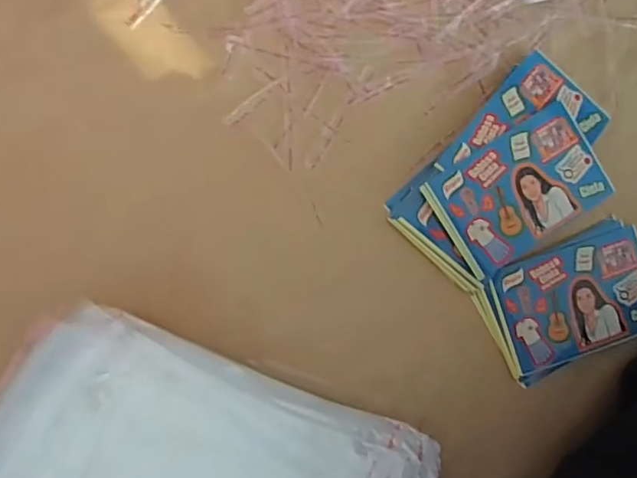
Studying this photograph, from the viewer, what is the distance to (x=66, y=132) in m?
0.30

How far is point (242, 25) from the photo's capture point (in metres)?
0.29

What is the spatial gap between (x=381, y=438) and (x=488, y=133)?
16.8cm

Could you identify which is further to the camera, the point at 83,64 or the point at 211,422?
the point at 83,64

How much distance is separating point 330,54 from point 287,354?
164 millimetres

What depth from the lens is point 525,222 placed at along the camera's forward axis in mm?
270

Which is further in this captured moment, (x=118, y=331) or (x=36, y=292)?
(x=36, y=292)

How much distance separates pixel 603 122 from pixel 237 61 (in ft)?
0.67

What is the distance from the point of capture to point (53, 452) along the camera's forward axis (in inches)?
10.18

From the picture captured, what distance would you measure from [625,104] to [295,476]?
0.27m

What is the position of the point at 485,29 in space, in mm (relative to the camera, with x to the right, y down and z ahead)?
(96, -118, 286)

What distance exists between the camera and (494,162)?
0.27m

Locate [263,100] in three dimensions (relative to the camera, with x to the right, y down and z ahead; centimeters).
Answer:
(-2.7, -7.5, 29.1)

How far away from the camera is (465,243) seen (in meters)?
0.27

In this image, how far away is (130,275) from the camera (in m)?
0.29

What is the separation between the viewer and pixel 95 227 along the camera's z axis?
0.30 metres

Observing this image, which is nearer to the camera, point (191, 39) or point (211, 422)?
point (211, 422)

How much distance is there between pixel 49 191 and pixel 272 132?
121mm

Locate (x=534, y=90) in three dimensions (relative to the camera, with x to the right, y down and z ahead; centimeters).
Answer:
(12.1, -8.2, 27.6)

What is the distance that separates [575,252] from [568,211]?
0.081 feet

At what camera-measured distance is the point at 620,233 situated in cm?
28.0
